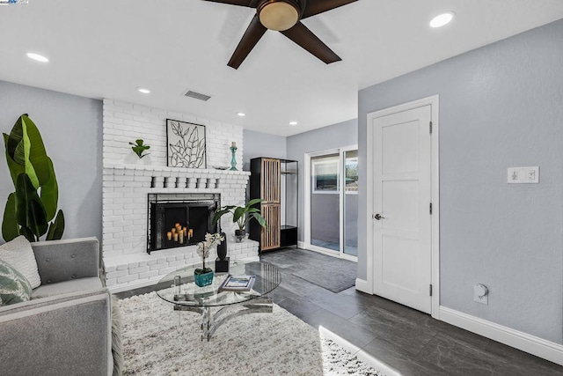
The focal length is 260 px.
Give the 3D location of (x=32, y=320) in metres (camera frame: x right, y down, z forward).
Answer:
(-1.01, 0.54, 1.03)

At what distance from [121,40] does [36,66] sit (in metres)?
1.24

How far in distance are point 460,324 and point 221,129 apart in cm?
414

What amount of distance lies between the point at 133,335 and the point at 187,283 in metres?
0.56

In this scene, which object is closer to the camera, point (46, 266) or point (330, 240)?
point (46, 266)

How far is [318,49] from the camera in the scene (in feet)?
6.13

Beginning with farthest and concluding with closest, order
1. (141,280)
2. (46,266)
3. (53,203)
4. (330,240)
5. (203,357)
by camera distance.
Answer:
(330,240) > (141,280) > (53,203) > (46,266) > (203,357)

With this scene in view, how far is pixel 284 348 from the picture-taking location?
75.3 inches

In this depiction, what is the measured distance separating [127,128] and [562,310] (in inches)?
191

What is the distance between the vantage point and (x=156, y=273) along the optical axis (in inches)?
132

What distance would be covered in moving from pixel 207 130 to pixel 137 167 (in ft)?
4.29

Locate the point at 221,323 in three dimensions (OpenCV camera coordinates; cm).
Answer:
(-50, 112, 210)

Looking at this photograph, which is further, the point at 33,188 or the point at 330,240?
the point at 330,240

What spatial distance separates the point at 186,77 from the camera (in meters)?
2.82

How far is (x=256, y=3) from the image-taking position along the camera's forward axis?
1.44m

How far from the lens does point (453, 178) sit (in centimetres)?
234

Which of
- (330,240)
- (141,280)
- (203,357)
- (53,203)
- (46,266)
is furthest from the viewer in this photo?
(330,240)

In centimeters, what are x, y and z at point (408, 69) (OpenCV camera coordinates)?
(128, -119, 257)

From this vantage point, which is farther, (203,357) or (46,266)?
(46,266)

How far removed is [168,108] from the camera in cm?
386

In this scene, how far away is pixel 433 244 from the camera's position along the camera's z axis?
245 centimetres

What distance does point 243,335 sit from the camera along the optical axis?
206cm

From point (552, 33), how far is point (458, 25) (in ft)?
2.22
